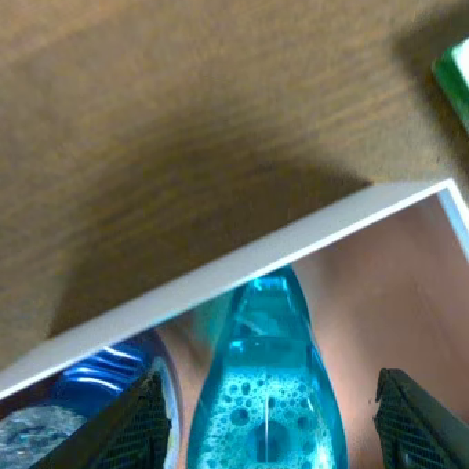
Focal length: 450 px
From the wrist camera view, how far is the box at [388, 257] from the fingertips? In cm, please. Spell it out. fifteen centimetres
